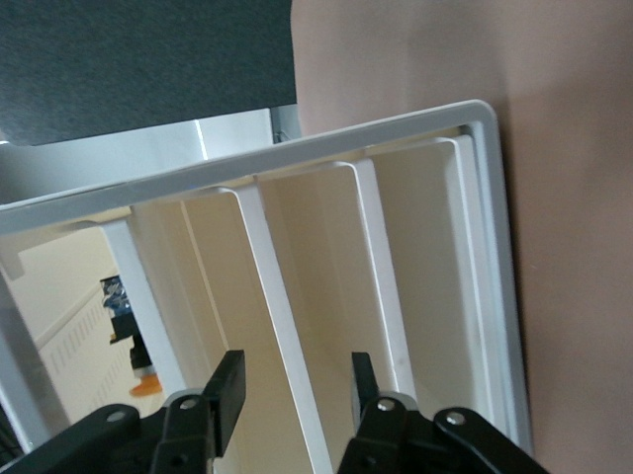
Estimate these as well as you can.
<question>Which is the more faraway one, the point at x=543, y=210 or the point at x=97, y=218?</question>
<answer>point at x=543, y=210</answer>
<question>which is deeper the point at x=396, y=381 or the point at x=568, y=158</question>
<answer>point at x=396, y=381</answer>
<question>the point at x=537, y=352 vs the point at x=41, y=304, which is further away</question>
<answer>point at x=537, y=352</answer>
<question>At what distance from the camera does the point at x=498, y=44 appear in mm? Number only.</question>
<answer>224</answer>
